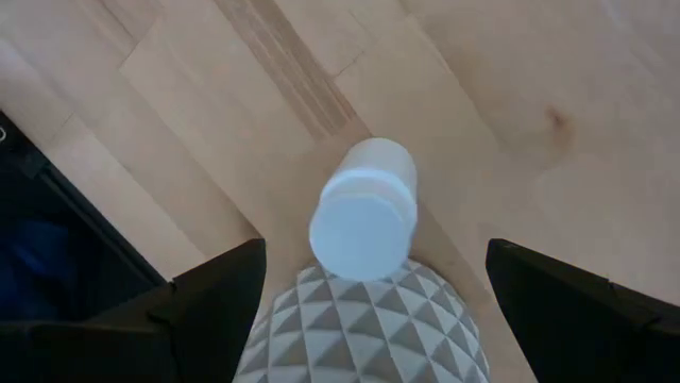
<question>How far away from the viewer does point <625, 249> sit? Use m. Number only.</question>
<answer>0.16</answer>
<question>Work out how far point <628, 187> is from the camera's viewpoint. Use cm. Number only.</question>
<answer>15</answer>
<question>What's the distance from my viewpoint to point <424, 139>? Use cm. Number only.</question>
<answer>16</answer>
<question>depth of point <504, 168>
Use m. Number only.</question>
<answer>0.16</answer>
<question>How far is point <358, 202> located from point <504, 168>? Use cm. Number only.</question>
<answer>9</answer>
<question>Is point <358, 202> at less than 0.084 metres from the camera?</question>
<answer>no</answer>
